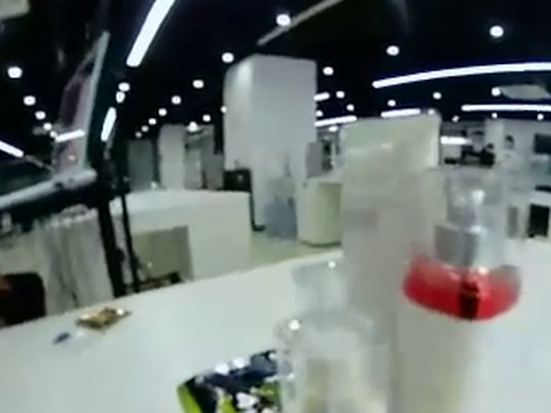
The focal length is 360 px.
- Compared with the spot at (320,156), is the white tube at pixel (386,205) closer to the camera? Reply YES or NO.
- YES.
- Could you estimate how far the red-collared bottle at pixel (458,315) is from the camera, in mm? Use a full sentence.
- The camera sees the red-collared bottle at pixel (458,315) at a depth of 94 millimetres.
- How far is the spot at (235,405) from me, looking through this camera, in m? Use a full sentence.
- Measured from the camera, the spot at (235,405) is 0.221 metres away.
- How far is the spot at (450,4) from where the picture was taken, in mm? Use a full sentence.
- Relative to the camera, the spot at (450,4) sits at a depth of 3046 millimetres.
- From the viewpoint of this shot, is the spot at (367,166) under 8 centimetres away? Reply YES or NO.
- NO.
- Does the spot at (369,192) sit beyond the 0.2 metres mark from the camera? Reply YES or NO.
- NO.
